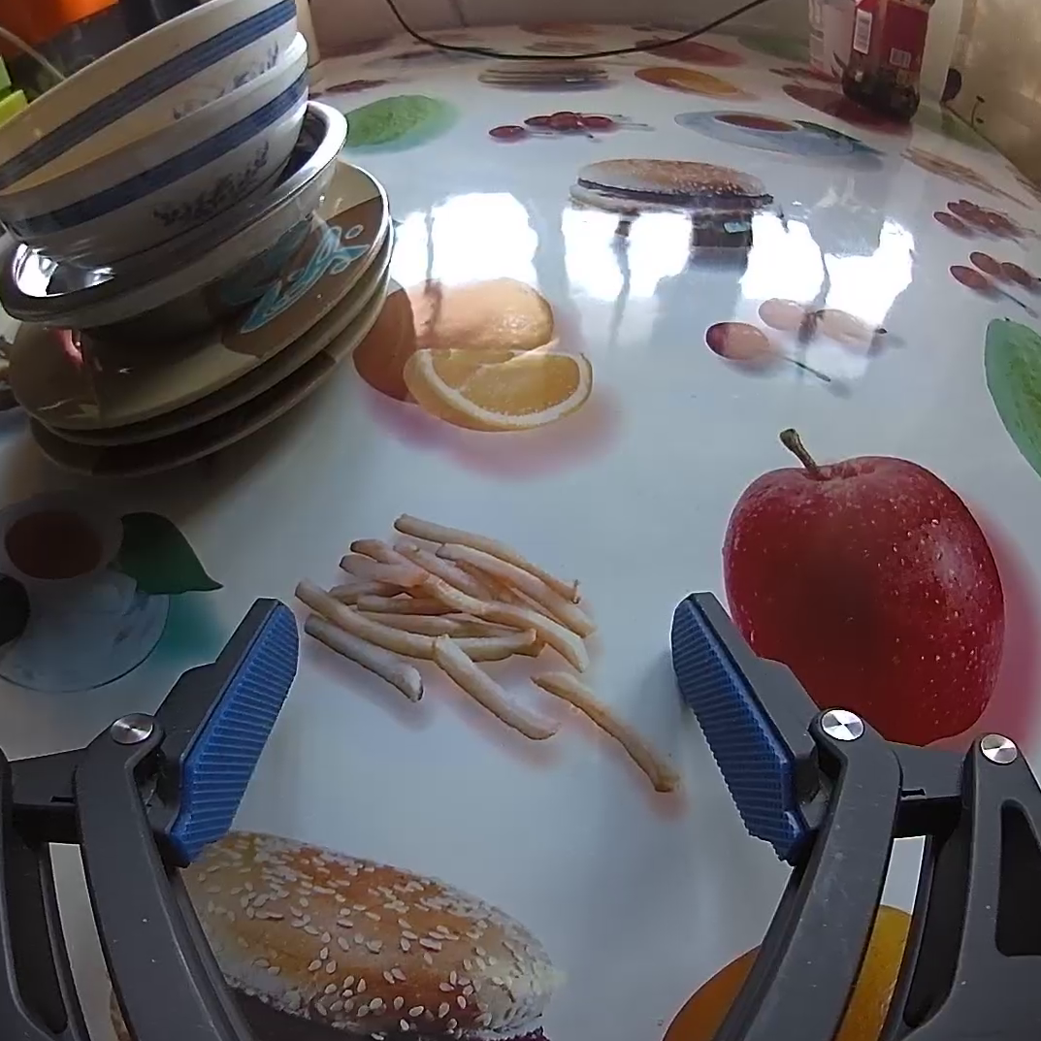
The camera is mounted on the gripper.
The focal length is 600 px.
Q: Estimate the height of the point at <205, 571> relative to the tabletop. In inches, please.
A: It's 0.0in up.
